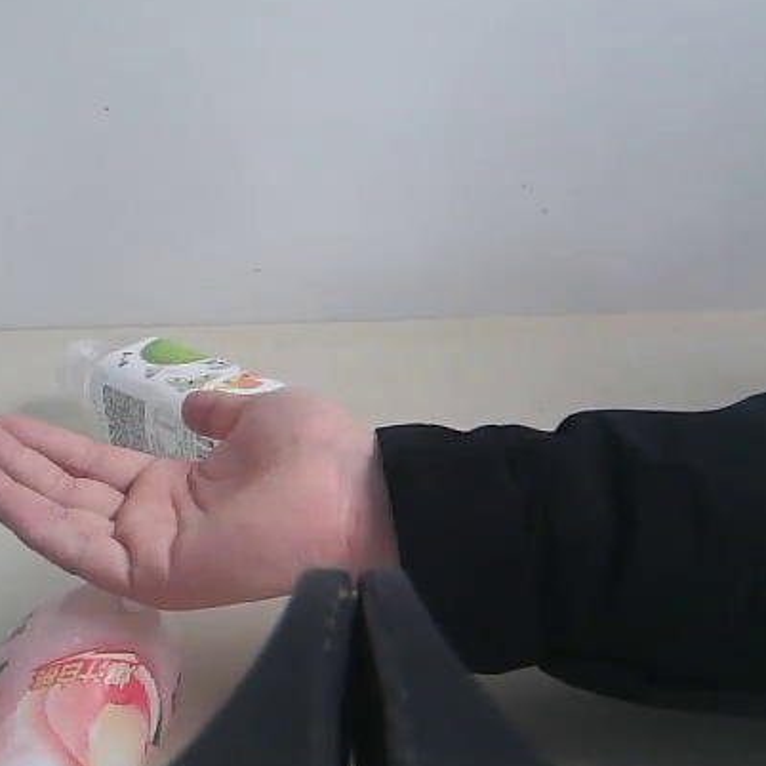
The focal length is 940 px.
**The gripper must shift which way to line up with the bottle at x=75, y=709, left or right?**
left

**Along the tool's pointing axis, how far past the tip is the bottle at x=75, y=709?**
150 millimeters

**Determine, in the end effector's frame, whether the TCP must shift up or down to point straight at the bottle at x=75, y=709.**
down

